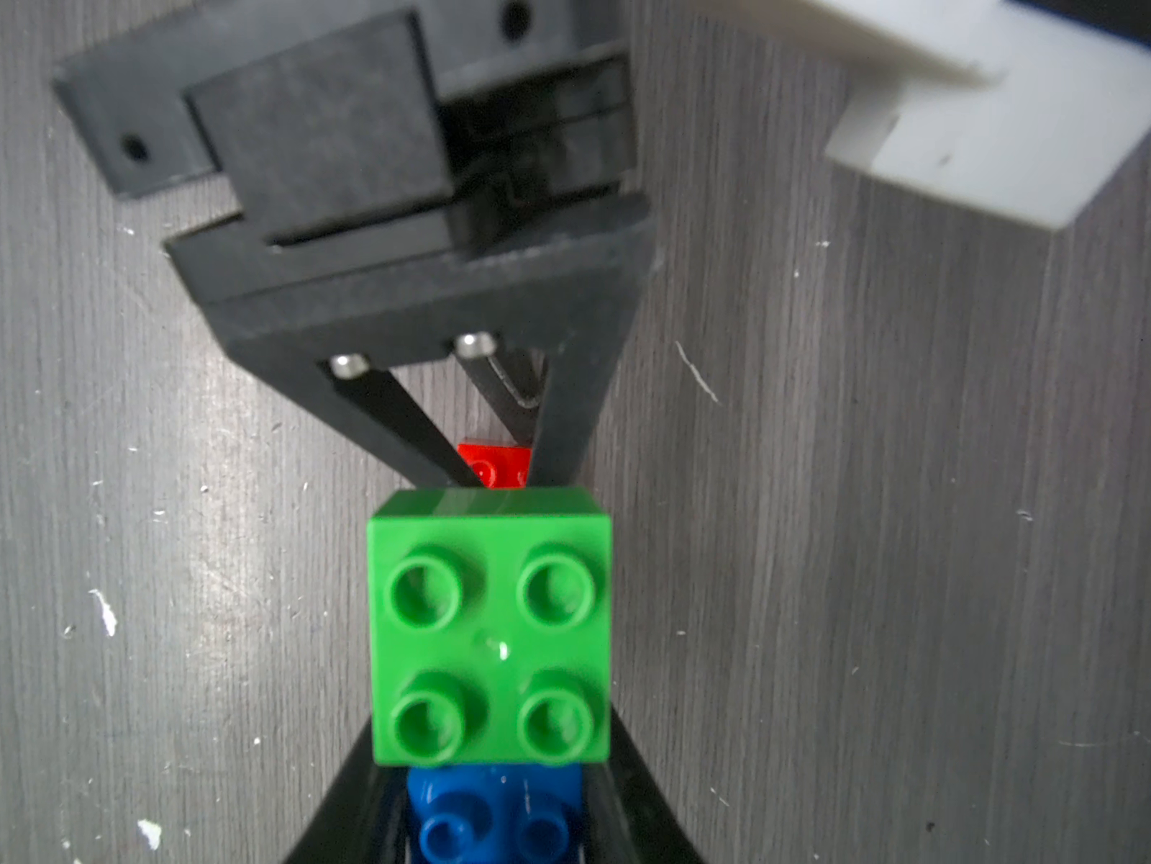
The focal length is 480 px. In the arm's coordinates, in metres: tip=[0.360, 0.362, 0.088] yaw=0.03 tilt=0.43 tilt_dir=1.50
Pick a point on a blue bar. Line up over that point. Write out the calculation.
Blue bar: pixel (493, 813)
Where the gripper would land: (513, 711)
Error right in the picture ~ -0.003 m
Error up in the picture ~ -0.007 m
Picture right, in the arm's axes = (cos(yaw), sin(yaw)) = (cos(0.03), sin(0.03)) = (1.000, 0.030)
Picture up, in the arm's axes = (-sin(yaw), cos(yaw)) = (-0.030, 1.000)
Move = error right * picture right + error up * picture up = -0.003 * (1.000, 0.030) + (-0.007) * (-0.030, 1.000) = (-0.003, -0.007) m
Goal = tip + move = (0.360, 0.362) + (-0.003, -0.007) = (0.357, 0.355) m
Distance to move = sqrt((-0.003)**2 + (-0.007)**2) = 0.008 m
Lined up already (within 0.02 m)? 0.008 < 0.02, so yes
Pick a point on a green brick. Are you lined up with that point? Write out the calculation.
Green brick: pixel (488, 624)
Where the gripper would land: (513, 711)
Error right in the picture ~ -0.004 m
Error up in the picture ~ 0.027 m
Picture right, in the arm's axes = (cos(yaw), sin(yaw)) = (cos(0.03), sin(0.03)) = (1.000, 0.030)
Picture up, in the arm's axes = (-sin(yaw), cos(yaw)) = (-0.030, 1.000)
Move = error right * picture right + error up * picture up = -0.004 * (1.000, 0.030) + 0.027 * (-0.030, 1.000) = (-0.005, 0.027) m
Goal = tip + move = (0.360, 0.362) + (-0.005, 0.027) = (0.355, 0.389) m
Distance to move = sqrt((-0.005)**2 + 0.027**2) = 0.027 m
Lined up (within 0.02 m)? 0.027 >= 0.02, so no
